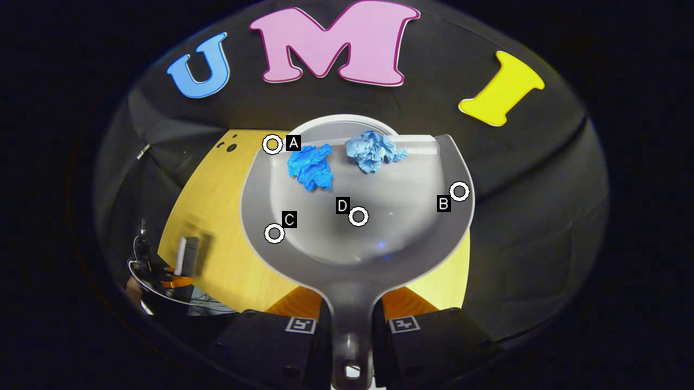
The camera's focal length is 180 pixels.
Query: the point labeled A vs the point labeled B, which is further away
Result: The point labeled A is further away.
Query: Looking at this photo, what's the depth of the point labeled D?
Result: 0.158 metres or so.
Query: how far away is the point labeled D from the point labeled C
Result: Straight line: 0.080 metres.
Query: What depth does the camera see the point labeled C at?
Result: Around 0.148 metres.
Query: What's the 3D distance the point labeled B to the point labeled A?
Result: Looks like 0.690 metres.
